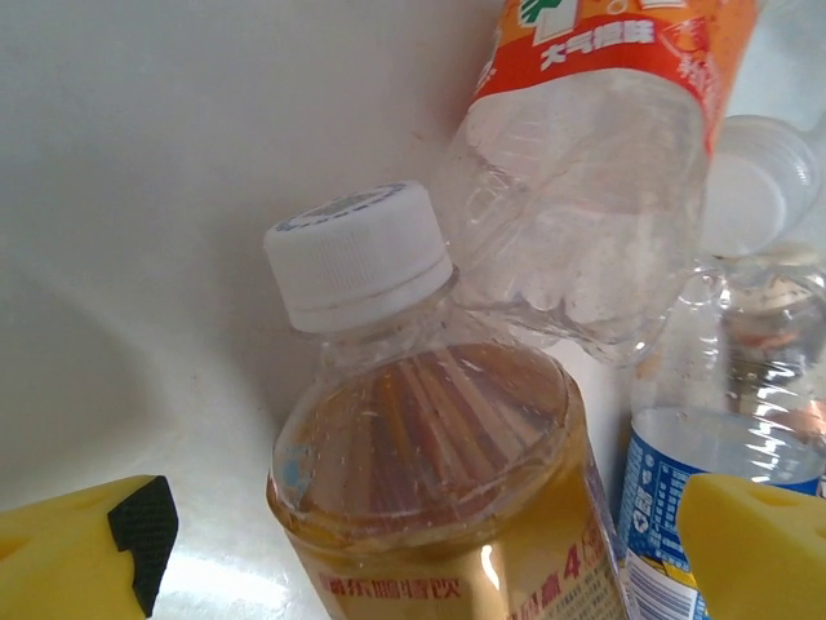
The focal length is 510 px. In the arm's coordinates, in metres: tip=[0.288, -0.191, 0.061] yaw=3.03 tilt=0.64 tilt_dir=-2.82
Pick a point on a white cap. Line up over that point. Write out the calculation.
White cap: at (354, 261)
Where the gripper would land: (422, 498)
Offset right in the image: about -0.012 m
Offset up in the image: about 0.045 m
Image right, in the arm's axes = (cos(yaw), sin(yaw)) = (cos(3.03), sin(3.03)) = (-0.994, 0.111)
Image up, in the arm's axes = (-sin(yaw), cos(yaw)) = (-0.111, -0.994)
Move = offset right * image right + offset up * image up = -0.012 * (-0.994, 0.111) + 0.045 * (-0.111, -0.994) = (0.007, -0.046) m
Goal = tip + move = (0.288, -0.191) + (0.007, -0.046) = (0.295, -0.237) m
Distance to move = sqrt(0.007^2 + (-0.046)^2) = 0.047 m
Lined up before the move (within 0.02 m)? 0.047 >= 0.02, so no
